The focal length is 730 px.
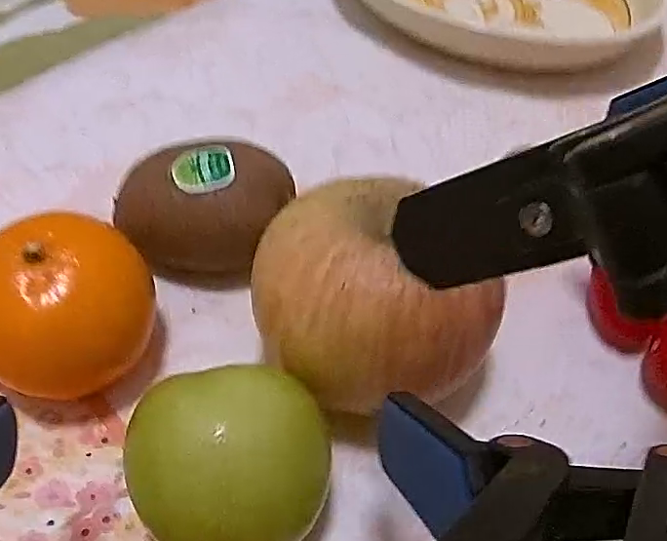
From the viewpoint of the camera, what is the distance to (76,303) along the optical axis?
0.200 meters

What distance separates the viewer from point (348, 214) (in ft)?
0.651

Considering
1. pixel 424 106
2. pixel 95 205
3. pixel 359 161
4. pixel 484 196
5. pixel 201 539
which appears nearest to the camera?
pixel 484 196

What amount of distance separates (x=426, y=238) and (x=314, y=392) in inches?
3.09

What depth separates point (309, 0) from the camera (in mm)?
381

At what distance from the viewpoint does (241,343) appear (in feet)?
0.795

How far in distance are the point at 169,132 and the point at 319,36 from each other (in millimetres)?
101

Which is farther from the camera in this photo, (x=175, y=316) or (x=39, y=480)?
(x=175, y=316)

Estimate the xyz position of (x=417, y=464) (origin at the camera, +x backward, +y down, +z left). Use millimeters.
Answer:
(-125, 34, -16)

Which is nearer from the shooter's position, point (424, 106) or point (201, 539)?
point (201, 539)

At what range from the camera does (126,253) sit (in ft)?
0.713

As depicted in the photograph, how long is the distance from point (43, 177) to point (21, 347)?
4.58 inches

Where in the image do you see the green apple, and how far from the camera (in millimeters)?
(228, 467), 167 millimeters

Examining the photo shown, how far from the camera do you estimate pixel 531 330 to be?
0.252 metres

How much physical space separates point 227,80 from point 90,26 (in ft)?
1.337

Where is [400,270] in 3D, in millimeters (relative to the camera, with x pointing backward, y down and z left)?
(-185, 0, -17)

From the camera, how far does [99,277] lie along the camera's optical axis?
0.206m

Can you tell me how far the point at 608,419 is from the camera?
0.756 feet
